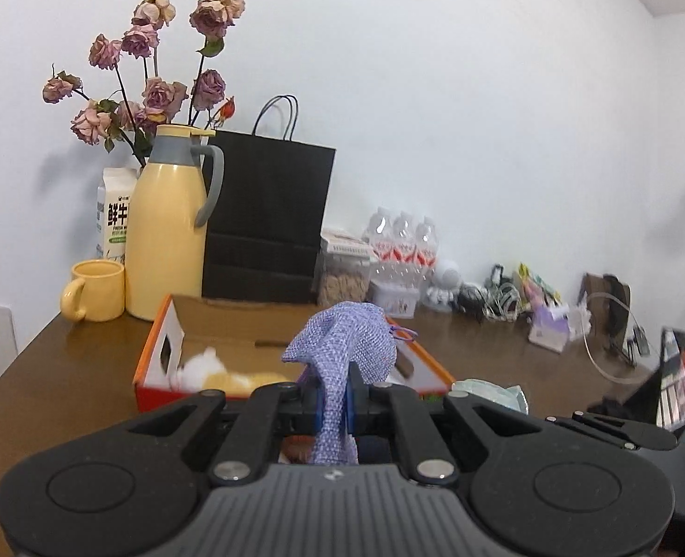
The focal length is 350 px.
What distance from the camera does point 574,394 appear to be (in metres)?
0.522

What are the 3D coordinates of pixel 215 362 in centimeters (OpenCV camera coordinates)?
(-13.9, 9.2, 35.6)

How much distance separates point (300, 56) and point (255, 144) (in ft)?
0.859

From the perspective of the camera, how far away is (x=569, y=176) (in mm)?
967

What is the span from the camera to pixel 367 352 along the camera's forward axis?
149 mm

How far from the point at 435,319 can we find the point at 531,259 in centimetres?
46.9

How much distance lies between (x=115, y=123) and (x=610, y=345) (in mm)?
1411

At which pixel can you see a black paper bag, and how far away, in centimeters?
(270, 214), 66.4 centimeters

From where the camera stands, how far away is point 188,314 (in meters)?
0.466

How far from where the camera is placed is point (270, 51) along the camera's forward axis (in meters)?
0.654

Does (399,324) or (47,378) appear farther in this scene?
(399,324)

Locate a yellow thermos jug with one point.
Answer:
[170,228]

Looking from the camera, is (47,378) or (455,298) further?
(455,298)

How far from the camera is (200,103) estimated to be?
1.660 feet

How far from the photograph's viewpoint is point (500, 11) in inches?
29.20

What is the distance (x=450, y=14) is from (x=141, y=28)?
0.775 metres

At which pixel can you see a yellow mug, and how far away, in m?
(95, 297), 0.443 m

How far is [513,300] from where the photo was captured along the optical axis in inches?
36.04

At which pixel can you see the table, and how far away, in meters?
(58, 345), 0.359 meters

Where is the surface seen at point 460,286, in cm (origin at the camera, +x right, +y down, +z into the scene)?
(32.5, 2.1, 92.4)

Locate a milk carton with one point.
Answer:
(112, 209)
